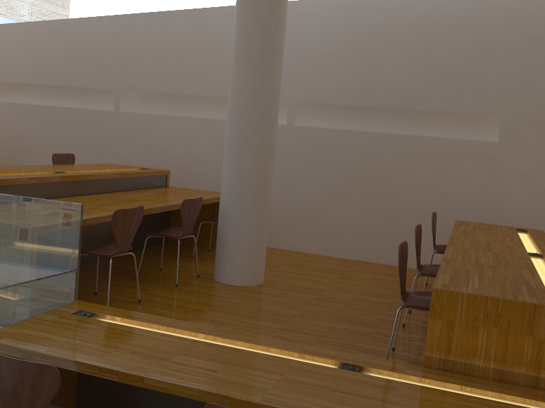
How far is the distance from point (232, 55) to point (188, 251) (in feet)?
7.24

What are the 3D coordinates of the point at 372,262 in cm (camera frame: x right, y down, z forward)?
(107, 62, 668)

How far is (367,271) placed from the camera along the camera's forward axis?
6.21 m

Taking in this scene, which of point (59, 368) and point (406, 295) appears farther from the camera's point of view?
point (406, 295)

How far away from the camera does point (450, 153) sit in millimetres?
6350

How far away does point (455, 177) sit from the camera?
635 cm

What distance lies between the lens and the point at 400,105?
647 centimetres

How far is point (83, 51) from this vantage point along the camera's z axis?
7600mm

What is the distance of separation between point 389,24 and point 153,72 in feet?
9.09

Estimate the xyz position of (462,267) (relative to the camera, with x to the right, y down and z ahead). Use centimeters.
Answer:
(105, 35, 347)

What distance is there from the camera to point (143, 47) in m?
7.34

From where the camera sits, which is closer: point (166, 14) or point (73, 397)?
point (73, 397)

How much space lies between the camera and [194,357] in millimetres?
2783

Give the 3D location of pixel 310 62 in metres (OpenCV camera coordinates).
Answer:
(0.41, -1.53, 6.73)

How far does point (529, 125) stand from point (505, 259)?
271 cm

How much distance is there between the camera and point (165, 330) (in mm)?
3178

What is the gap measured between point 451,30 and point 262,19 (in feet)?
7.63

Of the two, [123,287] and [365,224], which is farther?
[365,224]

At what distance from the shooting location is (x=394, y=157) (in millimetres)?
6523

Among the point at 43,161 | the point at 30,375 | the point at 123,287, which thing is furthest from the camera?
the point at 43,161

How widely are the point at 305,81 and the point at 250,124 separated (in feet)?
6.47

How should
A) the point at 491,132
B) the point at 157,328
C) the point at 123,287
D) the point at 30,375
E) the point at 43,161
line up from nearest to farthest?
1. the point at 30,375
2. the point at 157,328
3. the point at 123,287
4. the point at 491,132
5. the point at 43,161

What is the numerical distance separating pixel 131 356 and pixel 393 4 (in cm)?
494
